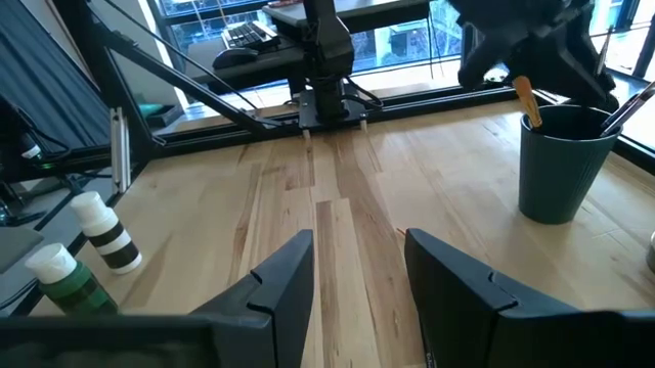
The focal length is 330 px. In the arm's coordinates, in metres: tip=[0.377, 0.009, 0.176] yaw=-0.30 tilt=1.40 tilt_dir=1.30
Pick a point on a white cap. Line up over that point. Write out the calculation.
White cap: at (51, 262)
Going straight down, the gripper lands: below the image
Error right in the image ≈ -0.257 m
Error up in the image ≈ 0.112 m
Image right, in the arm's axes = (cos(yaw), sin(yaw)) = (cos(-0.30), sin(-0.30)) = (0.955, -0.296)
Image up, in the arm's axes = (-sin(yaw), cos(yaw)) = (0.296, 0.955)
Move = error right * image right + error up * image up = -0.257 * (0.955, -0.296) + 0.112 * (0.296, 0.955) = (-0.212, 0.183) m
Goal = tip + move = (0.377, 0.009) + (-0.212, 0.183) = (0.165, 0.192) m
Distance to move = sqrt((-0.212)^2 + 0.183^2) = 0.280 m
Lined up before moving (within 0.02 m)? 0.280 >= 0.02, so no
